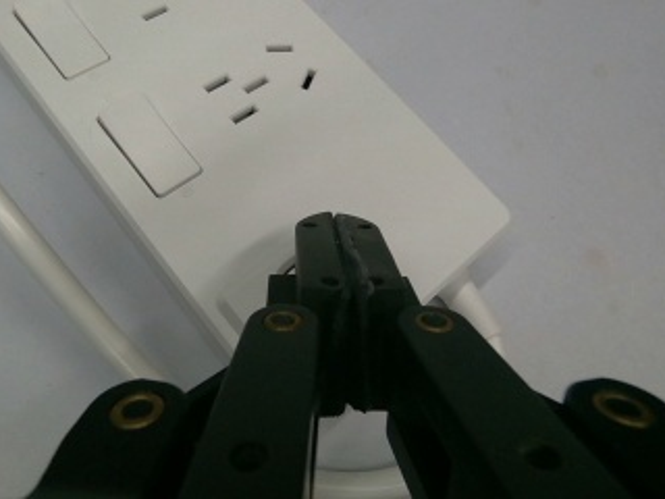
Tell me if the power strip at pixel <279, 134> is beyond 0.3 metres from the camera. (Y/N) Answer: N.
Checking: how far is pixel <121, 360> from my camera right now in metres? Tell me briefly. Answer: Estimated at 0.101 metres.
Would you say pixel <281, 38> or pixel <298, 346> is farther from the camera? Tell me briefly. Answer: Probably pixel <281, 38>.
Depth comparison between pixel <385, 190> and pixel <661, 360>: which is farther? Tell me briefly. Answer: Pixel <661, 360> is further away.
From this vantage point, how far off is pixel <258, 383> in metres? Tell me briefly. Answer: 0.060 metres or so.
